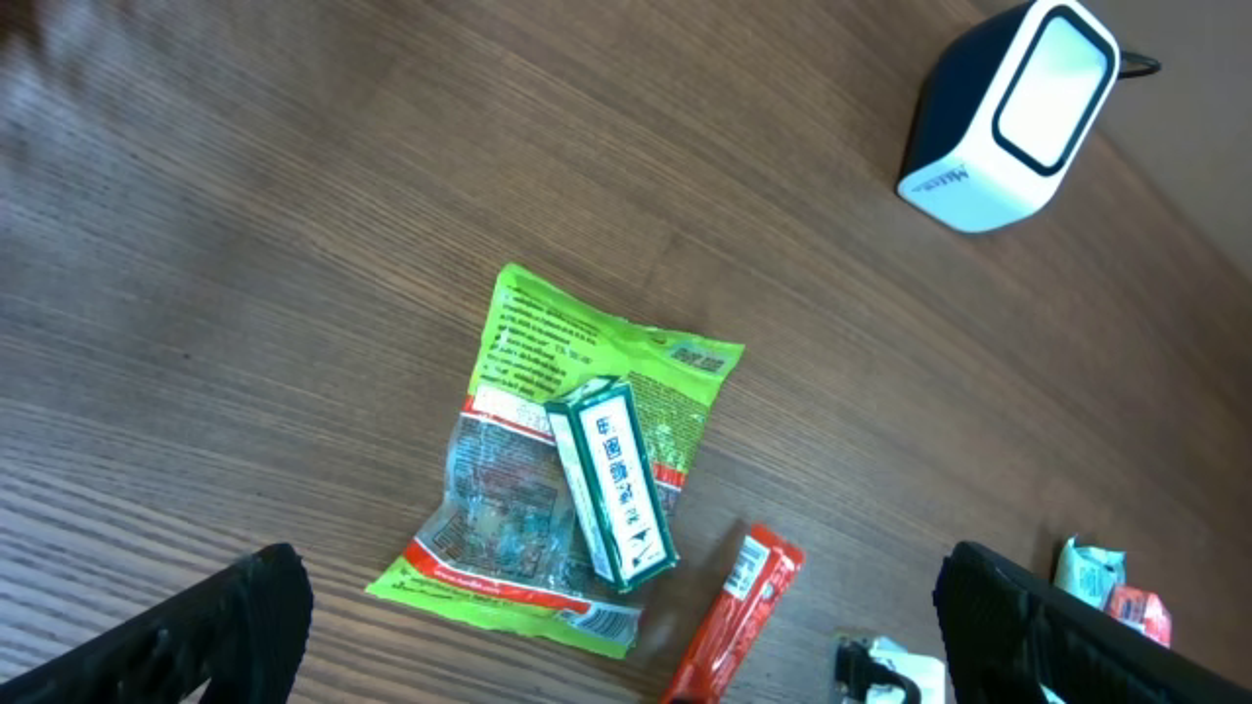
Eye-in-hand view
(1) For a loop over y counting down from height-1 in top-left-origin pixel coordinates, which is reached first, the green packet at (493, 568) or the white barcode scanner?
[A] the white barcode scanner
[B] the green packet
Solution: [B] the green packet
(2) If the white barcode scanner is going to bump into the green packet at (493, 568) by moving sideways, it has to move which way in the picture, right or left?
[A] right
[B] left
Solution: [B] left
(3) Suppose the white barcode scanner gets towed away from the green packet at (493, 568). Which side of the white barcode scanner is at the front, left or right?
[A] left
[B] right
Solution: [B] right
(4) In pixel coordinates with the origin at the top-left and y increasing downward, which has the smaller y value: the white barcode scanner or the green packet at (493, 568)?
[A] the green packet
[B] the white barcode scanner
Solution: [B] the white barcode scanner
